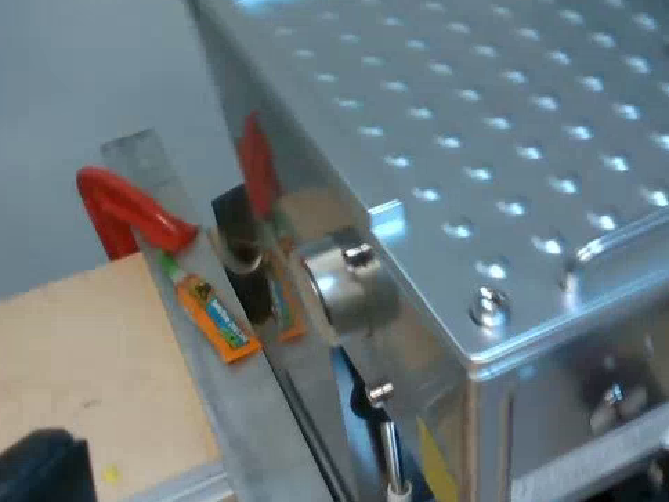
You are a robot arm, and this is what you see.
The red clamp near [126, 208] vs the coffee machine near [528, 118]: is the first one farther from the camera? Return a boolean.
true
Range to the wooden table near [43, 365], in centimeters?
about 64.7 centimeters
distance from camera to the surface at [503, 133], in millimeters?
about 258 millimeters
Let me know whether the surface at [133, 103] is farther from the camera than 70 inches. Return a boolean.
false
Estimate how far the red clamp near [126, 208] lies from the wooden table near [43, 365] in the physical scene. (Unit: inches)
about 5.4 inches
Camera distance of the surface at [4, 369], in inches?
about 25.5 inches
